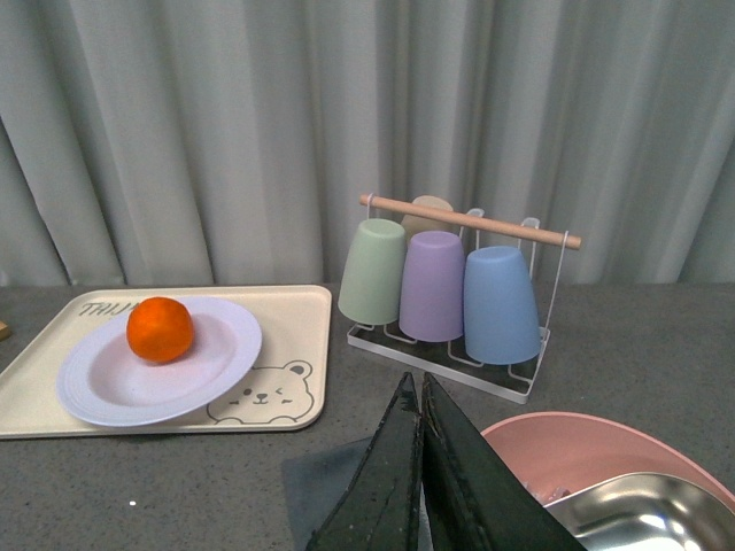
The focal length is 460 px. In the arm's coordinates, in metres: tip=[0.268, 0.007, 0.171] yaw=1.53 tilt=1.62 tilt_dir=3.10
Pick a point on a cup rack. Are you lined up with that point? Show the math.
Cup rack: pixel (469, 218)
Spot straight below the gripper: below the picture
Offset right in the picture ≈ 0.100 m
Offset up in the picture ≈ 0.415 m
Picture right, in the arm's axes = (cos(yaw), sin(yaw)) = (cos(1.53), sin(1.53)) = (0.041, 0.999)
Picture up, in the arm's axes = (-sin(yaw), cos(yaw)) = (-0.999, 0.041)
Move = offset right × picture right + offset up × picture up = 0.100 × (0.041, 0.999) + 0.415 × (-0.999, 0.041) = (-0.410, 0.117) m
New position = tip + move = (0.268, 0.007) + (-0.410, 0.117) = (-0.142, 0.124) m
Distance to move = √((-0.410)² + 0.117²) = 0.426 m
Lined up (within 0.02 m)? 0.426 ≥ 0.02, so no
